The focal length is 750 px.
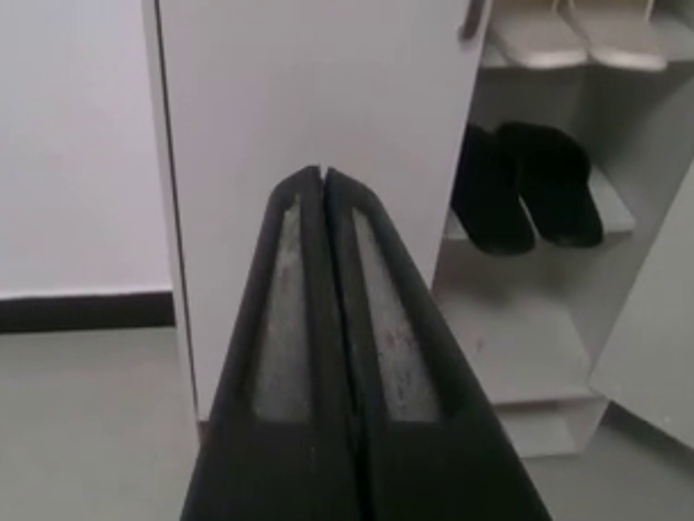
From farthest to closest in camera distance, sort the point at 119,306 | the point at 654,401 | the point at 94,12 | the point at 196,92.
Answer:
the point at 119,306, the point at 654,401, the point at 94,12, the point at 196,92

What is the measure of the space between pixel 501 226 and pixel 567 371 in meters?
0.259

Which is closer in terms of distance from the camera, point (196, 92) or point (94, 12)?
point (196, 92)

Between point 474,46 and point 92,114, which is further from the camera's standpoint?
point 92,114

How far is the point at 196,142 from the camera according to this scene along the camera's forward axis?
57.5cm

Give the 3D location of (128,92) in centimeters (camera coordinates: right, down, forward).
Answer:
(-25.4, -19.5, 83.6)

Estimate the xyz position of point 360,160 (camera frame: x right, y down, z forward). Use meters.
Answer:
(0.009, -0.083, 0.623)

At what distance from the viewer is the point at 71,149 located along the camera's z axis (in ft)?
2.867

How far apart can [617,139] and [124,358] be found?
2.314ft

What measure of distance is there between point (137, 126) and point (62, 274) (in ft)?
0.893

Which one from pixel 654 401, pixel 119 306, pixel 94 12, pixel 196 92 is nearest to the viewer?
pixel 196 92

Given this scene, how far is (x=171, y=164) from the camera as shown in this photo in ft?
1.902

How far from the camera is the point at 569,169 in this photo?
0.867 metres

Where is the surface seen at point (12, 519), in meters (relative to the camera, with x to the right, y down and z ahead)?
(-0.413, 0.320, 0.894)

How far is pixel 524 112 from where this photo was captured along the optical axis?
957 mm

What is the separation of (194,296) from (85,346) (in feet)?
1.464

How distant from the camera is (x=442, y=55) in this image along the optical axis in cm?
56.9

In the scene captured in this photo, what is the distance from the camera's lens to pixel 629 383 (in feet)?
2.970

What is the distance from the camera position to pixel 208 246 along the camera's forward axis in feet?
2.149

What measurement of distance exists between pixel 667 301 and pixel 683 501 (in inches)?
14.64

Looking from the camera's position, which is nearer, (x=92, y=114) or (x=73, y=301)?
(x=92, y=114)

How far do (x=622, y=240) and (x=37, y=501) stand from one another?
0.762m

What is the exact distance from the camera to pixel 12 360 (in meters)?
1.034
